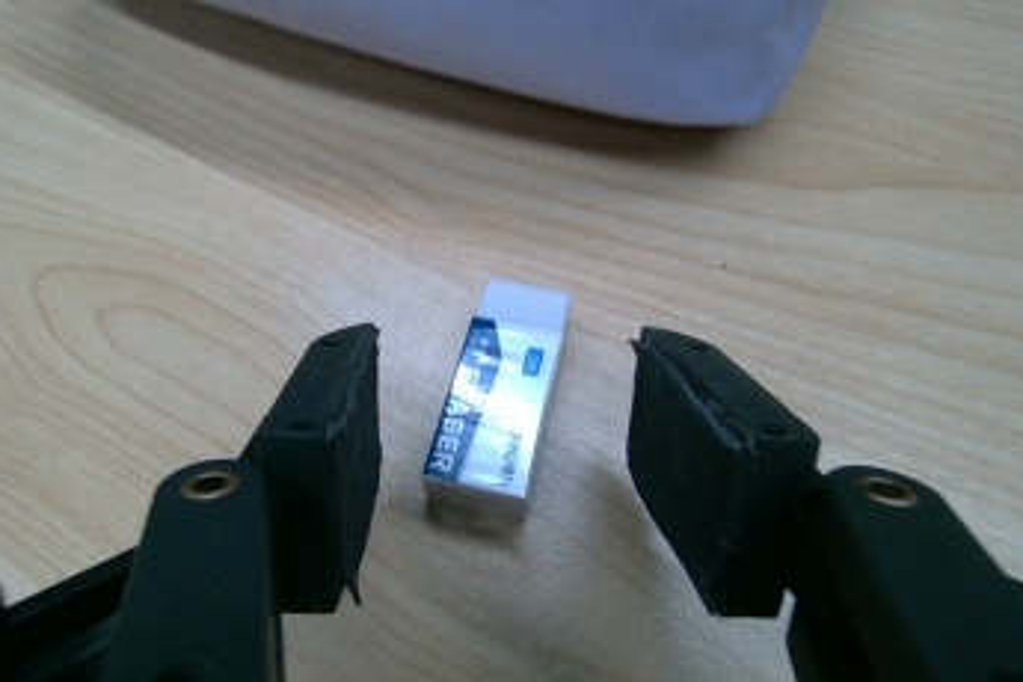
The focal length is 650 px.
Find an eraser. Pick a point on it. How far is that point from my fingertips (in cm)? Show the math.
Where the fingertips would meet: pixel (503, 404), depth ≈ 11.2 cm
Eraser: pixel (481, 452), depth ≈ 10.0 cm
Forward = object depth - fingertip depth = 10.0 - 11.2 = -1.2 cm
Right of the fingertips ≈ -0.4 cm
Down from the fingertips ≈ 0.6 cm
Distance = √(forward² + right² + down²) = √((-1.2)² + (-0.4)² + 0.6²) = 1.4 cm
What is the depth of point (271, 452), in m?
0.072
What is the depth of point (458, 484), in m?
0.104
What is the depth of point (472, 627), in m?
0.103
